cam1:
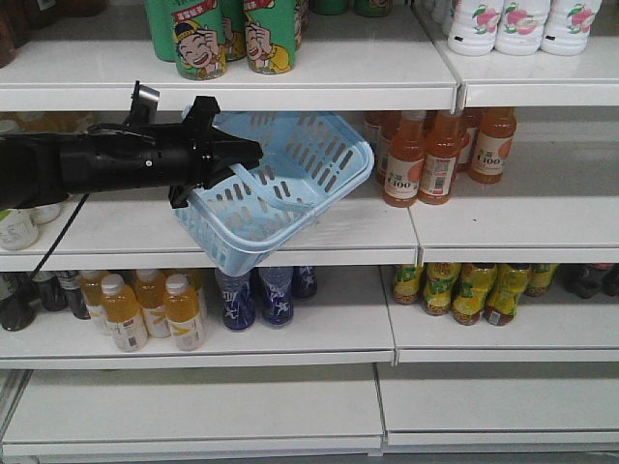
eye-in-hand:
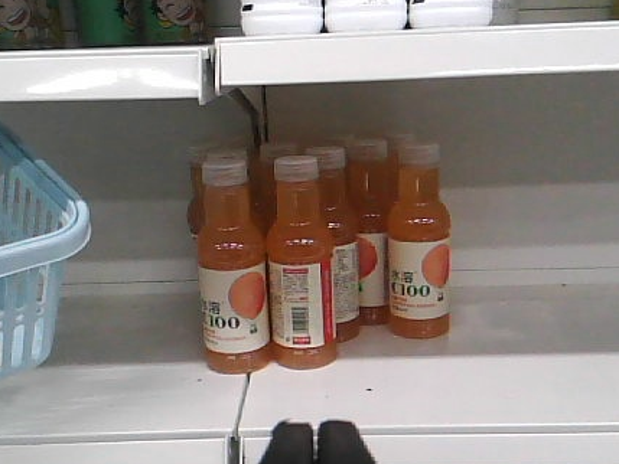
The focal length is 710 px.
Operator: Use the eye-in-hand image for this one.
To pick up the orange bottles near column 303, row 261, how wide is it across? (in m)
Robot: roughly 0.059 m
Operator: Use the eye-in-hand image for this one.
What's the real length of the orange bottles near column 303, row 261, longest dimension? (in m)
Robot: My estimate is 0.197 m.
